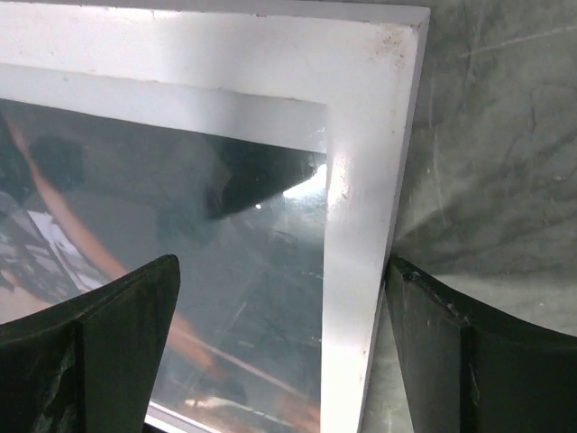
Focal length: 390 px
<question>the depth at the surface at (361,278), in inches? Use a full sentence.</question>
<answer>In this image, the depth of the surface at (361,278) is roughly 5.9 inches.</answer>
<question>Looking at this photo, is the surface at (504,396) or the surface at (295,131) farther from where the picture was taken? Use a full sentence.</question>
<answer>Between the surface at (504,396) and the surface at (295,131), the more distant from the lens is the surface at (295,131).</answer>
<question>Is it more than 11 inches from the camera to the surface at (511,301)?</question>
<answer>No</answer>
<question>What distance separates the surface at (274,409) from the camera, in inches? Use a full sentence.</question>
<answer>From the viewpoint of this photo, the surface at (274,409) is 10.0 inches away.</answer>
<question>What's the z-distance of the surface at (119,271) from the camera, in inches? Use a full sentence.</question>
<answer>The surface at (119,271) is at a depth of 8.8 inches.</answer>
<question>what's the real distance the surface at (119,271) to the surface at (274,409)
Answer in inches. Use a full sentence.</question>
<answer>The Euclidean distance from the surface at (119,271) to the surface at (274,409) measures 5.2 inches.</answer>
